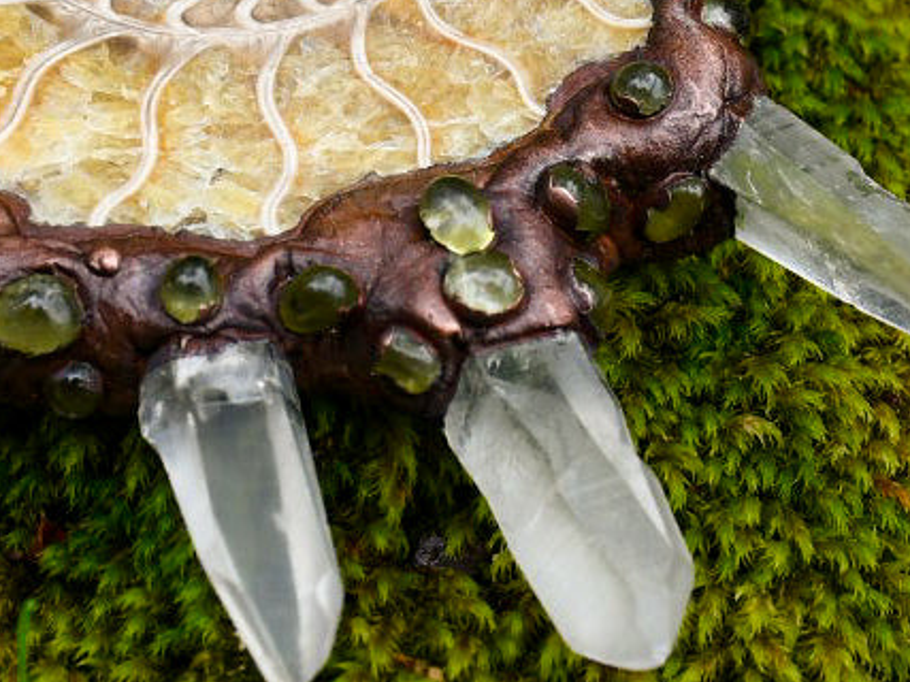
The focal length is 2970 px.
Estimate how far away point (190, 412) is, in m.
0.207
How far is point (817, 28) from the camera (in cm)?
25.2
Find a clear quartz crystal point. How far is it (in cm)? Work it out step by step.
Position in the image: (248, 501)
Opposite edges: (199, 350), (310, 680)
Size in the image = √((310 − 199)² + (680 − 350)²) = 348 px
Real size ≈ 2.4 cm
Depth = focal length × real size / size in the image = 2970 × 2.4 / 348 = 20.5 cm
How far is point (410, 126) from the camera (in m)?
0.219
